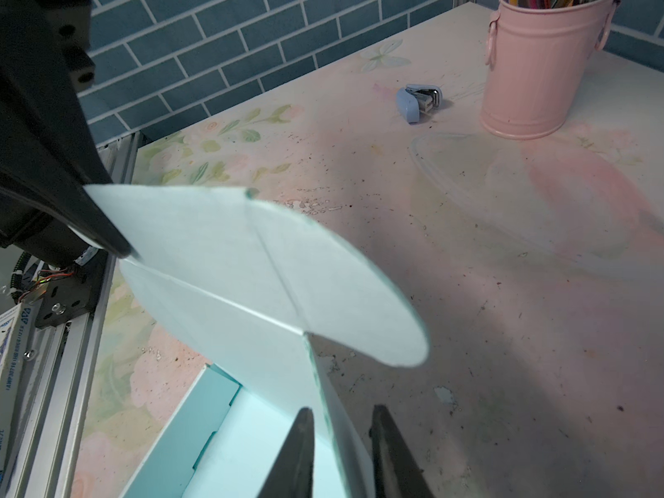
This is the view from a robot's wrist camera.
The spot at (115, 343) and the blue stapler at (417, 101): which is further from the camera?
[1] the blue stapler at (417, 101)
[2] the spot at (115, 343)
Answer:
1
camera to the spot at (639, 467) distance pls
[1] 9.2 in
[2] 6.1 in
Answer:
2
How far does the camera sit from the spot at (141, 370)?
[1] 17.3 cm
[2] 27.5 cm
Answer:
2
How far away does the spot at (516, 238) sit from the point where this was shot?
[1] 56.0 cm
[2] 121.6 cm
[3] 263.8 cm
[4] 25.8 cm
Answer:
4
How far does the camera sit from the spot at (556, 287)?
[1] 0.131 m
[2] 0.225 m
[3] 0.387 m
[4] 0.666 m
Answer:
2
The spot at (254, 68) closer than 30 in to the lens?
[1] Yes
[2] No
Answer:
1
